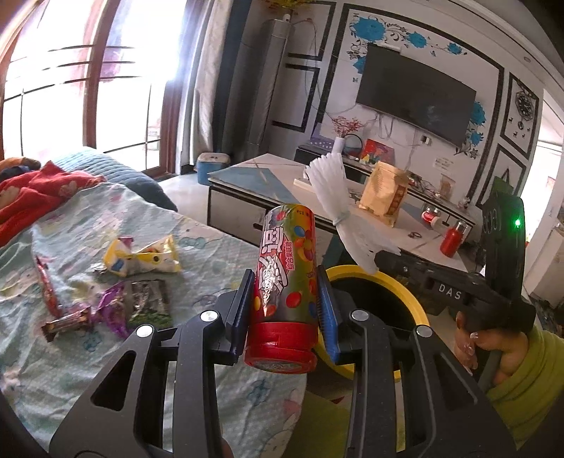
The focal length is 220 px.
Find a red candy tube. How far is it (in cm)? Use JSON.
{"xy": [286, 278], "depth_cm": 9.8}
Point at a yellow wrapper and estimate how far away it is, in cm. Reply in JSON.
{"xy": [141, 259], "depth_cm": 24.2}
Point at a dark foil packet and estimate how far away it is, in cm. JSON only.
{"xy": [148, 303], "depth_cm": 20.1}
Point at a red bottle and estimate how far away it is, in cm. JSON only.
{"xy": [453, 238], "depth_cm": 77.4}
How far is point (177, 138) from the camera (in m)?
1.809
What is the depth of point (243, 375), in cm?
17.4
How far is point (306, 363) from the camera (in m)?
0.077
